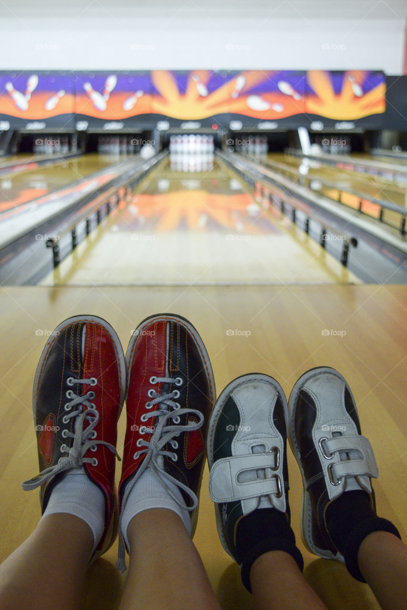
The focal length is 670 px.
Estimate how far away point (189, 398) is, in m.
0.696
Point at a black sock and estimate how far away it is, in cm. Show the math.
Position in the image: (353, 526)
Endpoints: (353, 490), (357, 579)
Apparent span = sqrt((357 - 353)**2 + (579 - 490)**2) = 89 px
Physical span ~ 7.5 cm
Distance = focal length * physical span / apparent span = 670 * 7.5 / 89 = 56.5 cm
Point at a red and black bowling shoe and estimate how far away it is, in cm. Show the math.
Position in the image: (167, 409)
Endpoints: (123, 568), (171, 313)
Apparent span = sqrt((171 - 123)**2 + (568 - 313)**2) = 259 px
Physical span ~ 26.3 cm
Distance = focal length * physical span / apparent span = 670 * 26.3 / 259 = 68.0 cm
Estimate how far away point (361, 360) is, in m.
0.887
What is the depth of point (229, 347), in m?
0.922
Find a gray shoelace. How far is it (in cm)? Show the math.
Position in the image: (158, 450)
Endpoints: (123, 571), (176, 379)
Apparent span = sqrt((176 - 123)**2 + (571 - 379)**2) = 199 px
Physical span ~ 19.0 cm
Distance = focal length * physical span / apparent span = 670 * 19.0 / 199 = 64.0 cm
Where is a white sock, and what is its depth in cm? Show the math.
Position in the image: (79, 501)
Endpoints: (61, 481), (102, 533)
Apparent span = sqrt((102 - 61)**2 + (533 - 481)**2) = 66 px
Physical span ~ 5.7 cm
Distance = focal length * physical span / apparent span = 670 * 5.7 / 66 = 57.9 cm
